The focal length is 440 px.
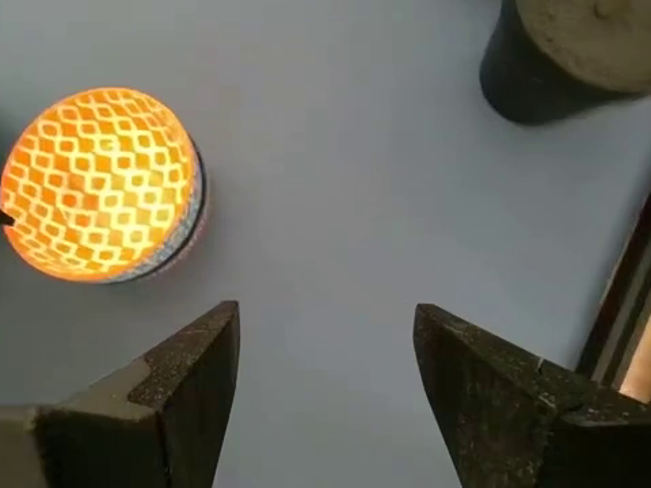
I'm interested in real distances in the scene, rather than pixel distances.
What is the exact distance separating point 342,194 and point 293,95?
0.278 ft

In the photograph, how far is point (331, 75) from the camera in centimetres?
33.8

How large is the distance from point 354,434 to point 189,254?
0.171m

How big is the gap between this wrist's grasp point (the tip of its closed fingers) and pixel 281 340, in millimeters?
209

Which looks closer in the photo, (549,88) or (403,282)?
(549,88)

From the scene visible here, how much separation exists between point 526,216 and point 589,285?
2.57 inches

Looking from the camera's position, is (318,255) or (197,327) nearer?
(197,327)

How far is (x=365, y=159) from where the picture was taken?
0.331 metres

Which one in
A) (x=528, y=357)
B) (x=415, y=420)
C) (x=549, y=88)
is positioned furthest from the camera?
(x=415, y=420)

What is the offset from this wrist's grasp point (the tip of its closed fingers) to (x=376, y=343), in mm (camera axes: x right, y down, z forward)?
(34, 51, 205)

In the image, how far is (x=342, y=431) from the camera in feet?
0.997

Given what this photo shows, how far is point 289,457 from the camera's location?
0.981ft

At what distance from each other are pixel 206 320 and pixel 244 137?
257 mm

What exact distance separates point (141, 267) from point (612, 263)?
32.3 cm

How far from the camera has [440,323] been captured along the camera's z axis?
3.65 inches

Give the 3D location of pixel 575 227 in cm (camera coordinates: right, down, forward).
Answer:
(18.1, -1.2, 33.5)

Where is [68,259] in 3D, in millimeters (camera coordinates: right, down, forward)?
(-151, 9, 246)

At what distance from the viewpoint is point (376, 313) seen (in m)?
0.317

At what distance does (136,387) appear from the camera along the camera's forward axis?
0.207ft

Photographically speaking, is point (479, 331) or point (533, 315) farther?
point (533, 315)

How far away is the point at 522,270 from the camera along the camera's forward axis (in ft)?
1.077

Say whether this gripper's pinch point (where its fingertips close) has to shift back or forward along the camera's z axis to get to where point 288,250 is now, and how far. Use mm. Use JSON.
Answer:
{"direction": "forward", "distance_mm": 209}

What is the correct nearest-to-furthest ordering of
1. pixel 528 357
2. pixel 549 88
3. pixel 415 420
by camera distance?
pixel 528 357
pixel 549 88
pixel 415 420

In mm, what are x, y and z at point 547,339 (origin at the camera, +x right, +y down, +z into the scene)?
(155, 67, 323)

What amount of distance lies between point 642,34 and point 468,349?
0.279 meters

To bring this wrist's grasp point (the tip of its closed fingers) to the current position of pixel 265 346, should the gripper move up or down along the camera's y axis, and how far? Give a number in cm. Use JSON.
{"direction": "down", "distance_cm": 5.3}

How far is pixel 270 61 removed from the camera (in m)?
0.336
